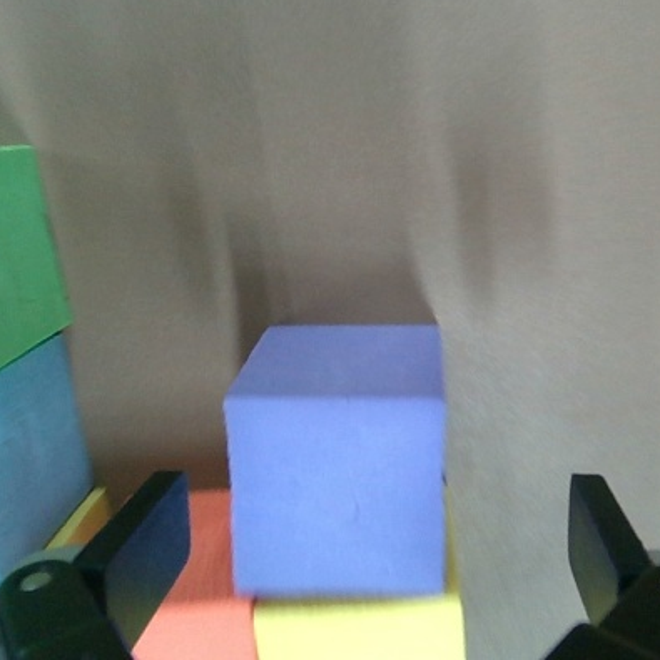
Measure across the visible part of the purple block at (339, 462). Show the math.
Physical size ≈ 5.1 cm
Edges: (229, 462), (443, 462)
Size in the image = 443 − 229 = 214 px
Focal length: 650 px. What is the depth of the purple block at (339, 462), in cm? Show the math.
Distance from the camera = focal length × physical size ÷ size in the image = 650 × 5.1 ÷ 214 = 15.5 cm
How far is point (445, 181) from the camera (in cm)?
21.3
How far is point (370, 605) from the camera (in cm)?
16.8
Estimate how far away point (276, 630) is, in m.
0.171
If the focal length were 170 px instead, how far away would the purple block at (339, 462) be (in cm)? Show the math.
Distance from the camera = focal length × physical size ÷ size in the image = 170 × 5.1 ÷ 214 = 4.1 cm
